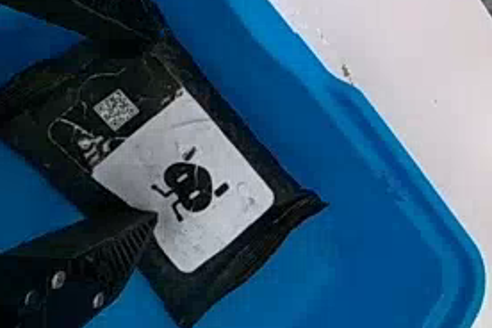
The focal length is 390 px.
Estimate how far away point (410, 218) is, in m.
0.173
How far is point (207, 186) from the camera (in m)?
0.177
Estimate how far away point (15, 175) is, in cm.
16.8
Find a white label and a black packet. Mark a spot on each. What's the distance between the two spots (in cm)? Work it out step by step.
White label: at (179, 172), depth: about 17.2 cm
Black packet: at (116, 116), depth: about 16.4 cm
Difference across the image: about 3.5 cm
Depth difference = 17.2 - 16.4 = 0.8 cm
Total distance = sqrt(difference across the image^2 + depth difference^2) = sqrt(3.5^2 + 0.8^2) = 3.6 cm
